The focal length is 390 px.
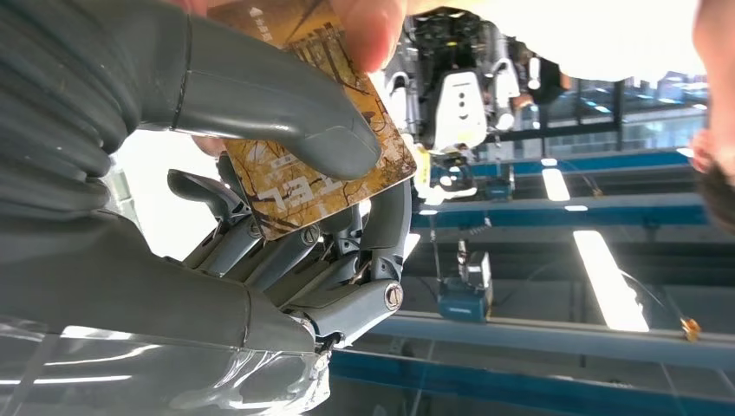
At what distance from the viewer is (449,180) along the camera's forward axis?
249.8 cm

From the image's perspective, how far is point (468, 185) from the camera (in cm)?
248.1
